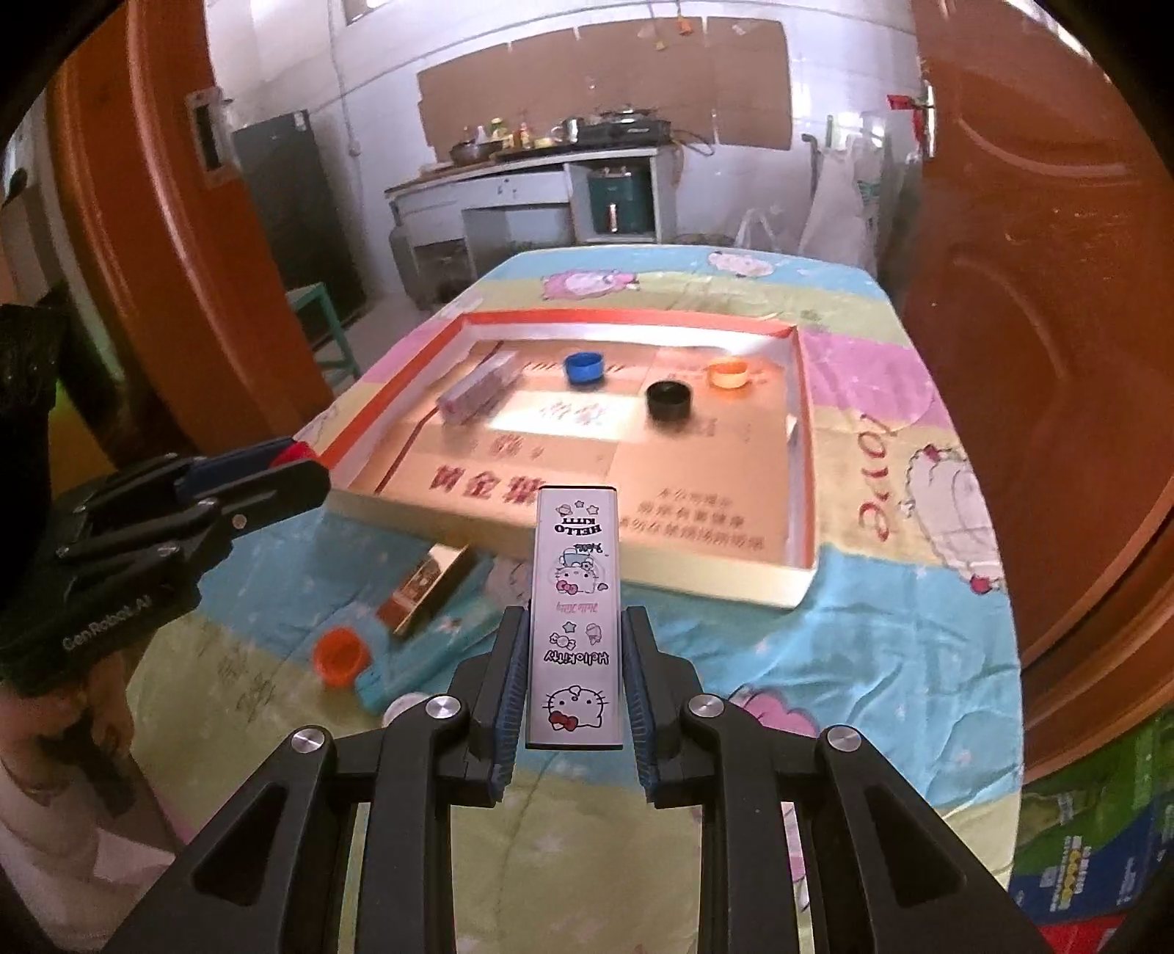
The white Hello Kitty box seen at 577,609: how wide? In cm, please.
2.4 cm.
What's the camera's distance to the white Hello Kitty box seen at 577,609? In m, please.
0.119 m.
